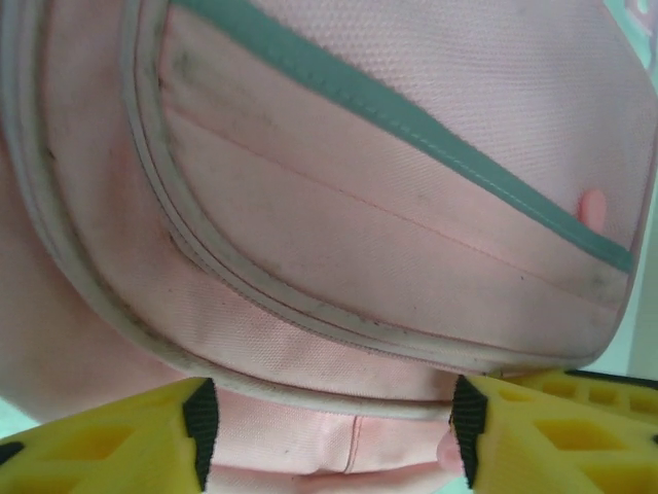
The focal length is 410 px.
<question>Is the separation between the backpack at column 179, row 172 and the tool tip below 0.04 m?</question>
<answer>No</answer>
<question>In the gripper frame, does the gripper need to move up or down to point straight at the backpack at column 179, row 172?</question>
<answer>Up</answer>
